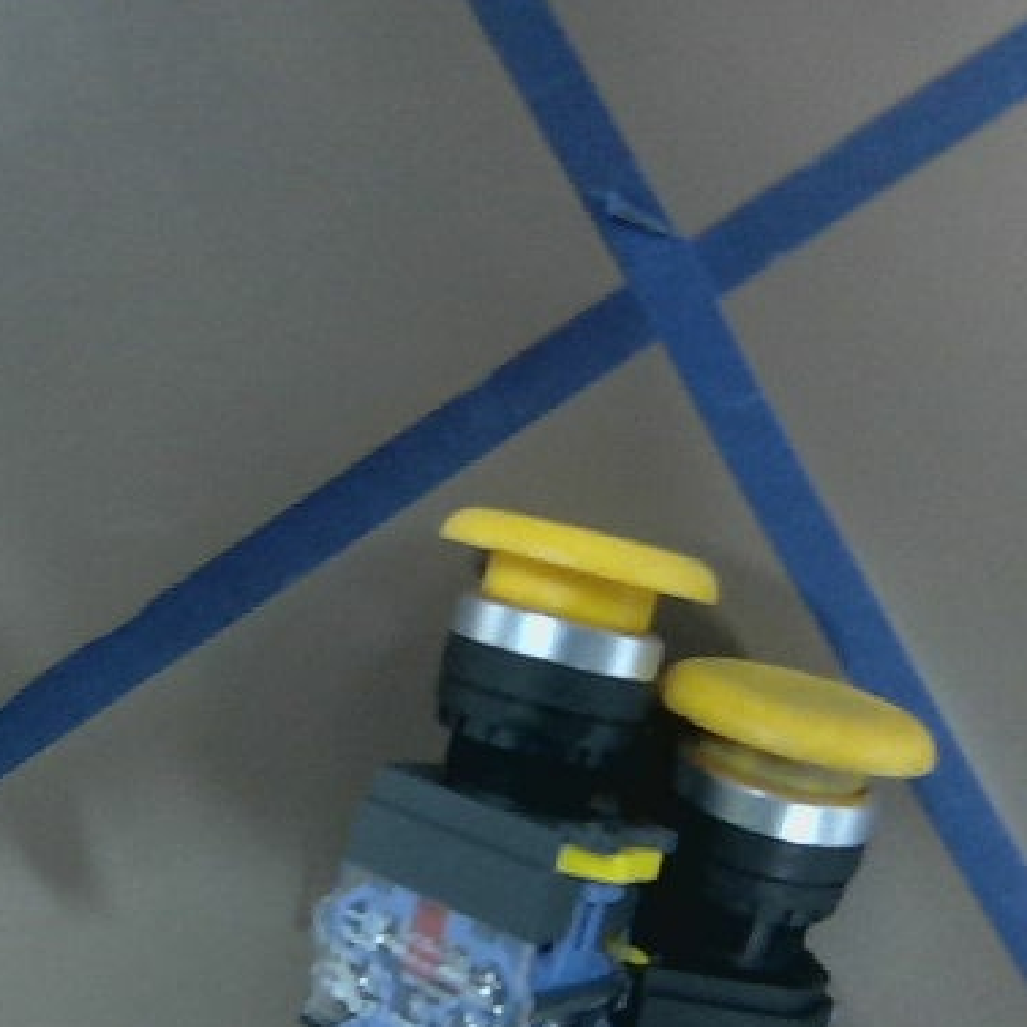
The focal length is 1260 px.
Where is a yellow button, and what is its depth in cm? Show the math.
Position in the image: (775, 709)
Endpoints: (663, 683), (932, 750)
Size in pixels = √((932 − 663)² + (750 − 683)²) = 277 px
Actual size ≈ 3.7 cm
Depth = focal length × actual size ÷ size in pixels = 1260 × 3.7 ÷ 277 = 16.8 cm
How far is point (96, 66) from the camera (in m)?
0.19
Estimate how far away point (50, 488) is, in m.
0.20
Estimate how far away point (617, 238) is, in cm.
19.3
